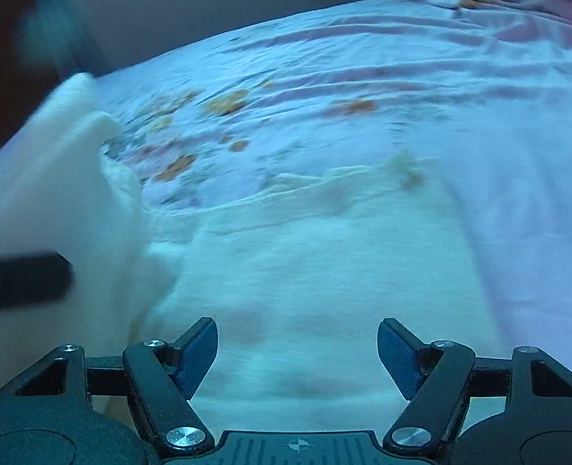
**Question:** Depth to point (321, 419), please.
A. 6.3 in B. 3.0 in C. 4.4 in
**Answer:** A.

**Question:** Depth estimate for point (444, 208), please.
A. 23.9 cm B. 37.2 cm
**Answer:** A.

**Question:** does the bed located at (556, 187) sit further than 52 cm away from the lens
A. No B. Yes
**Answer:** A.

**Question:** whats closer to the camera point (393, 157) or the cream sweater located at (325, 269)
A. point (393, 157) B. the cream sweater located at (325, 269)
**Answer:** B.

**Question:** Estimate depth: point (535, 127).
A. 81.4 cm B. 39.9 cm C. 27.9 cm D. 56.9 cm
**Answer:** C.

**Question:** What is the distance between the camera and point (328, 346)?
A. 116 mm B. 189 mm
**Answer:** B.

